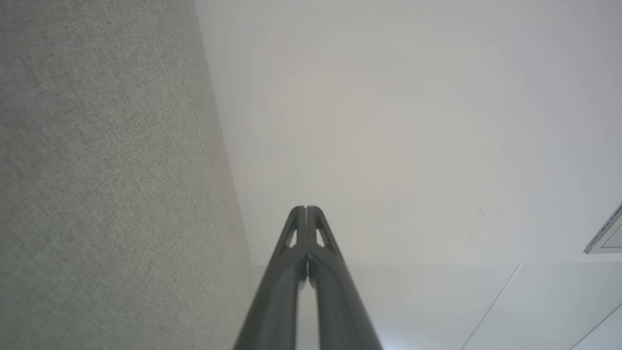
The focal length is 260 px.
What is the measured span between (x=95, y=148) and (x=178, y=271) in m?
0.141

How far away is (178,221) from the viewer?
0.781ft

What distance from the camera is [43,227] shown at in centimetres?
12.0

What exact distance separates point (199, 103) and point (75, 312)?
226 millimetres

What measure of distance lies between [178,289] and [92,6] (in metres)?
0.233

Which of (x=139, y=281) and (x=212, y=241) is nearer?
(x=139, y=281)

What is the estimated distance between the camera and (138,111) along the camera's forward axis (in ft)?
0.602

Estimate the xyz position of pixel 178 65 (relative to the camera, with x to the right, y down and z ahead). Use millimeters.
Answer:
(-132, -108, 245)

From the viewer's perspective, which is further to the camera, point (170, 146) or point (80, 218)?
point (170, 146)

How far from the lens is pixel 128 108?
17.2cm

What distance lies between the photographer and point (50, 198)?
123 mm

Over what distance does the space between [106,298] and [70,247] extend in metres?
0.046

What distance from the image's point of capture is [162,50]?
0.215 m

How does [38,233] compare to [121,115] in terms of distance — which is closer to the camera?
[38,233]

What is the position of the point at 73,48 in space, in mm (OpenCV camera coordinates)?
(-131, -70, 130)

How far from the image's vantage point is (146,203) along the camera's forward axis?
0.194 metres

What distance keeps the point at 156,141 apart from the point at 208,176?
0.111 m

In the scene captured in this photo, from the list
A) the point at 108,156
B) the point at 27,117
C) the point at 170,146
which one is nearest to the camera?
the point at 27,117

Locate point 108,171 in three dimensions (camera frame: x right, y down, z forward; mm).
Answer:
(-130, -2, 157)

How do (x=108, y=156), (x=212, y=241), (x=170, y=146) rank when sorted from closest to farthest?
(x=108, y=156)
(x=170, y=146)
(x=212, y=241)

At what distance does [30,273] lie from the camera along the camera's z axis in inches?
4.52

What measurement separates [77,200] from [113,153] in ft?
0.122

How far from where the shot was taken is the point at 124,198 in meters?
0.170
